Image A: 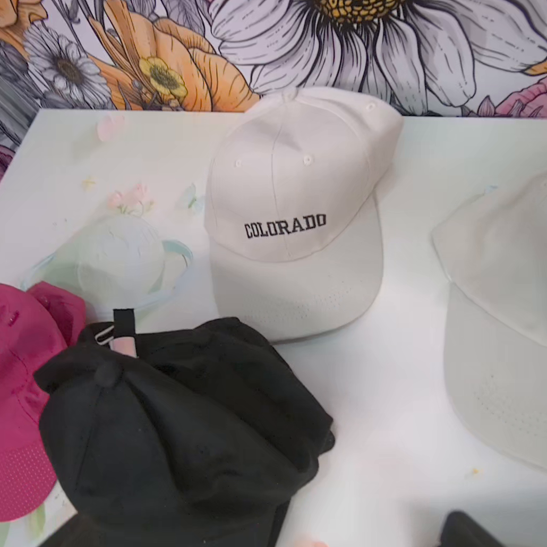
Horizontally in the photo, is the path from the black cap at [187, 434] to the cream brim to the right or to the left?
right
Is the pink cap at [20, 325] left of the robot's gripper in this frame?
yes
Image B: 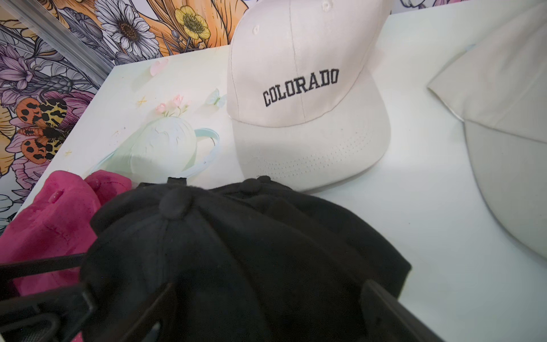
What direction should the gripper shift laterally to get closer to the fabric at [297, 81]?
right
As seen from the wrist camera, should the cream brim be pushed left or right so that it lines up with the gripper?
left
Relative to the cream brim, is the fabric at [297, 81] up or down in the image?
up
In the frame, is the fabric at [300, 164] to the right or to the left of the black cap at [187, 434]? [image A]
right
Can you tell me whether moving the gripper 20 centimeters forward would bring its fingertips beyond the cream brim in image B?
yes
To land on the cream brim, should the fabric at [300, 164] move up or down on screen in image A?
down
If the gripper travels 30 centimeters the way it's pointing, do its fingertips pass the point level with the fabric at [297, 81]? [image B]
yes
